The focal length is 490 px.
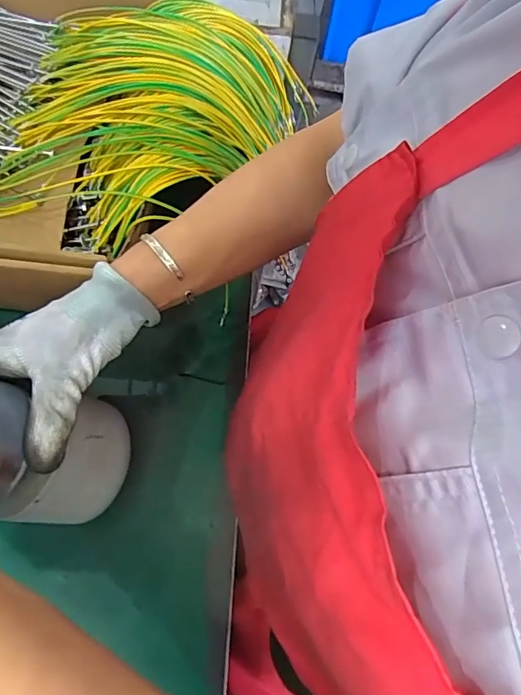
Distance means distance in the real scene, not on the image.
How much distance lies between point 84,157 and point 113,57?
11.8cm

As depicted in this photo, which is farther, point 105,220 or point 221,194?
point 105,220

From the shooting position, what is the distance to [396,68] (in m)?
0.276

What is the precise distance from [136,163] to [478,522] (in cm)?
36.4

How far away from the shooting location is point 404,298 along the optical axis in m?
0.217

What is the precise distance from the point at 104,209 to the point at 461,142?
29.7cm

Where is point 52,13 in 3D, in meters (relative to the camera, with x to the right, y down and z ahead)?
(-0.236, -0.379, 0.493)

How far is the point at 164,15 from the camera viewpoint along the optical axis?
46.1 cm

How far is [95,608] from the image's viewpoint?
35.5cm

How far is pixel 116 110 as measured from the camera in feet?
1.385

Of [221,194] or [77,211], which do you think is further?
[77,211]

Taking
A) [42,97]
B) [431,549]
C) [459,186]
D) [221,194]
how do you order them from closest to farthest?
[431,549] < [459,186] < [221,194] < [42,97]

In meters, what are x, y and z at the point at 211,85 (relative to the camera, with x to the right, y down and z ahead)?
(-0.049, -0.265, 0.458)

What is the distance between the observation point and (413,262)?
0.694 ft

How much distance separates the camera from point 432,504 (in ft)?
0.571

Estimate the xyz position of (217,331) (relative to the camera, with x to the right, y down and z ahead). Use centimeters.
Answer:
(-4.1, -1.7, 45.6)

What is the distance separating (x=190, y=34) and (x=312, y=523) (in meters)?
0.470

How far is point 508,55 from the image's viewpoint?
188 mm

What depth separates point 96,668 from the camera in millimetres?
213

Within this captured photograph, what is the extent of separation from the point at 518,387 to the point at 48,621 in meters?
0.208

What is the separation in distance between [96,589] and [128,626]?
0.032 meters

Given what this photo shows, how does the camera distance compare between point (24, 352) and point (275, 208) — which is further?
point (275, 208)

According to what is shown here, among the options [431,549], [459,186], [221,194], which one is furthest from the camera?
[221,194]
